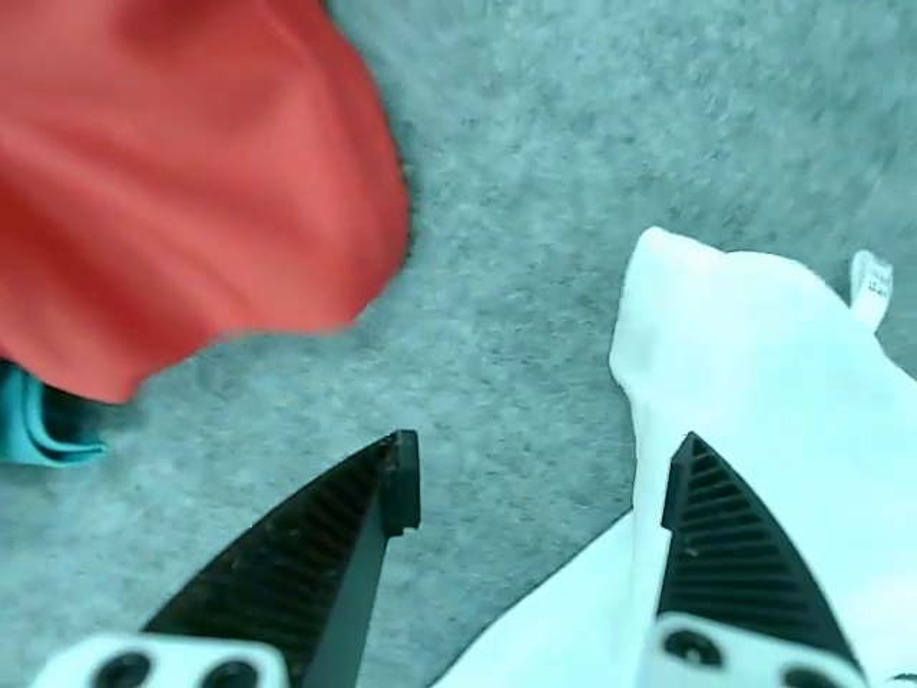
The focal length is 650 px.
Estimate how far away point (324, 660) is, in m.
0.081
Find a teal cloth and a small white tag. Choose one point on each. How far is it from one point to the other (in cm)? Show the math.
Teal cloth: pixel (43, 433), depth ≈ 15.3 cm
Small white tag: pixel (870, 273), depth ≈ 16.6 cm
Gap in the image plane ≈ 20.5 cm
Depth gap = 16.6 - 15.3 = 1.3 cm
Total distance = √(gap in the image plane² + depth gap²) = √(20.5² + 1.3²) = 20.5 cm
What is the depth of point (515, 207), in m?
0.158
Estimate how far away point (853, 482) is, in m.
0.168
